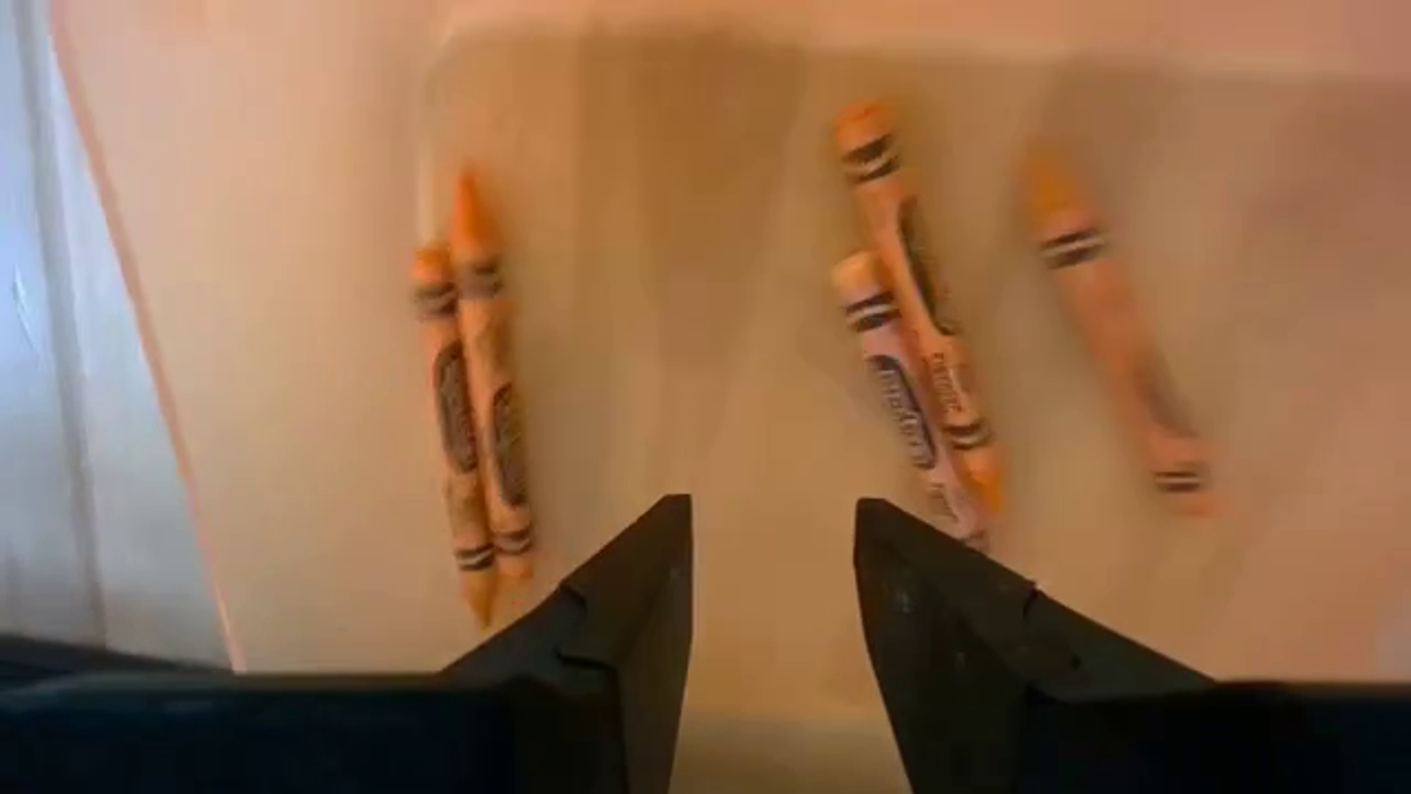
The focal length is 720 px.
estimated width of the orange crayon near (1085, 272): 0.5 inches.
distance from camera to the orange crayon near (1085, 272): 5.6 inches.
